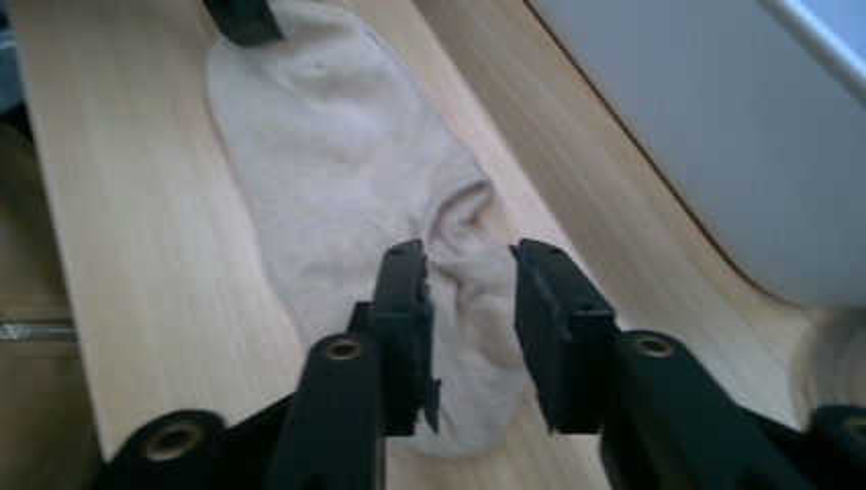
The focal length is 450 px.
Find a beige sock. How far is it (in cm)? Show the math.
Pixel: (362, 180)
Opposite edges: (266, 265), (490, 187)
Span in pixels = sqrt((490 - 266)^2 + (265 - 187)^2) = 237 px
Physical span: about 9.0 cm
Distance from the camera = focal length * physical span / span in pixels = 450 * 9.0 / 237 = 17.1 cm
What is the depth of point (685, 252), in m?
0.162
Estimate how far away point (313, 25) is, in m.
0.203
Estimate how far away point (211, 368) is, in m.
0.154
